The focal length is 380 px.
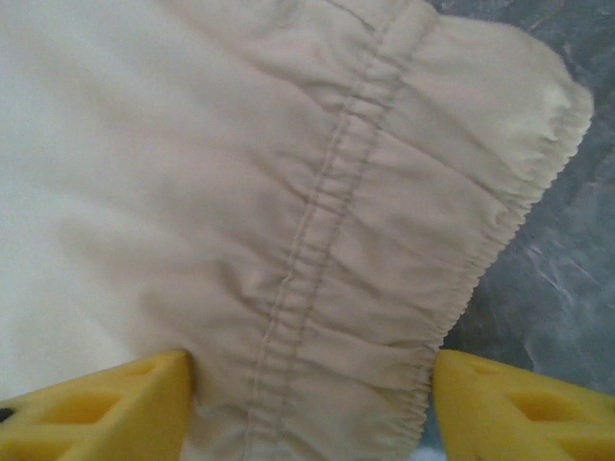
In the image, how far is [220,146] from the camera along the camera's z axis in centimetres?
10.7

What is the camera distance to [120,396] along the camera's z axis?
69 millimetres

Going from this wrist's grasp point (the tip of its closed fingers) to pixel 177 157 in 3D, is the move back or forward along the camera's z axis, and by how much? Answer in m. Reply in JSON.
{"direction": "forward", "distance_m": 0.018}

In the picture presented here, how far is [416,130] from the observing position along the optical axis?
99 millimetres

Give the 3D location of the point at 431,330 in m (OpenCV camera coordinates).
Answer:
(0.032, 0.028, 0.100)

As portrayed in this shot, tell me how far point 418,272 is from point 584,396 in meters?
0.042

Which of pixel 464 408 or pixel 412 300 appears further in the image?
pixel 412 300

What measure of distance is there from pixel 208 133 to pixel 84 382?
2.70 inches

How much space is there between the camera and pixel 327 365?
99 mm

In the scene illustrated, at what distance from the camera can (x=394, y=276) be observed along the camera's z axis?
99 millimetres

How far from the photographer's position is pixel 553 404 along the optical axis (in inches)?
2.74

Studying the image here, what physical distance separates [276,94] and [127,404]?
0.261ft

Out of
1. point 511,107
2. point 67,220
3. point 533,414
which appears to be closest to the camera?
point 533,414

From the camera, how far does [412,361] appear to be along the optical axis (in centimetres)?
10.0

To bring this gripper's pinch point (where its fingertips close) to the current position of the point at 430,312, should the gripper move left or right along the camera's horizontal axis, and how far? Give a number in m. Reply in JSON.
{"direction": "right", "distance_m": 0.031}

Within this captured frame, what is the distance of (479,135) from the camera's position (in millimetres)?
95

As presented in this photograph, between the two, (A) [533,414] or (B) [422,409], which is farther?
(B) [422,409]

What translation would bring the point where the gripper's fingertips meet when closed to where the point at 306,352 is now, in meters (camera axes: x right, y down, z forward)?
(-0.002, -0.002, 0.006)

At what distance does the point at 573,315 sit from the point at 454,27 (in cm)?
8.2

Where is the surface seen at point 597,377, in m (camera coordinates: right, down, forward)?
(0.074, 0.039, 0.096)

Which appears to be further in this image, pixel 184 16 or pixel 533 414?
pixel 184 16

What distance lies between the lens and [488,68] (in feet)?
0.314

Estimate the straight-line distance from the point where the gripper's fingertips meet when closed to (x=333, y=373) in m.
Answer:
0.009

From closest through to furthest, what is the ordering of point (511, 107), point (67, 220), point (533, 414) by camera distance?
point (533, 414) < point (511, 107) < point (67, 220)

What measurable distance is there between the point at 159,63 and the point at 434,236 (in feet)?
0.308

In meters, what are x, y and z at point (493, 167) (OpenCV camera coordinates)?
(0.046, -0.015, 0.094)
